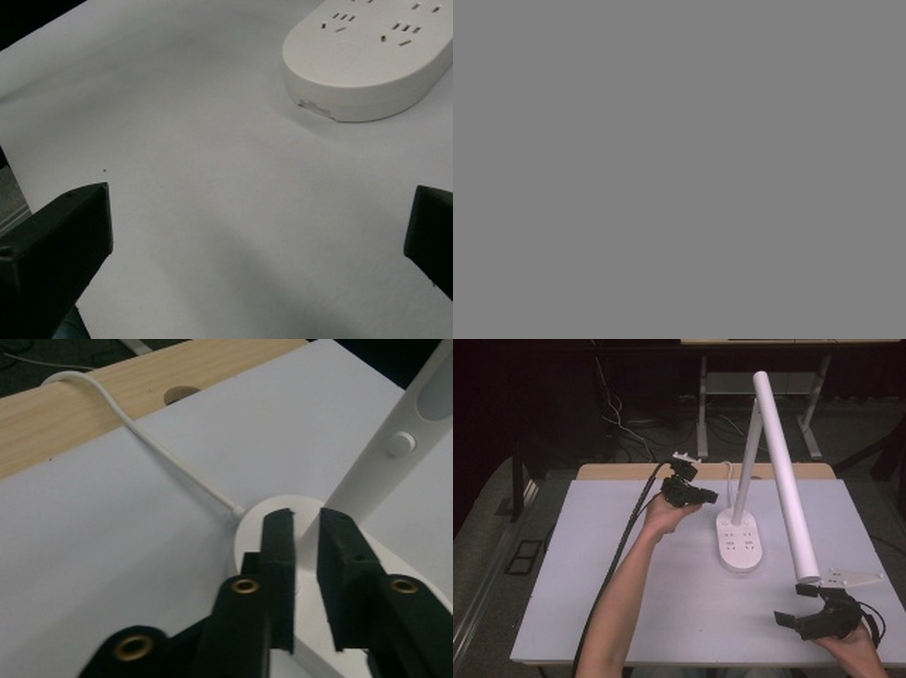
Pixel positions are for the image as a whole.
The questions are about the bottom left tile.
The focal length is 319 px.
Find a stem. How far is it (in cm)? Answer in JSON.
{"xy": [406, 442], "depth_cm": 11.8}
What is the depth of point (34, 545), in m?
0.20
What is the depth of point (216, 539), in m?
0.23
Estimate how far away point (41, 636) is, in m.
0.17
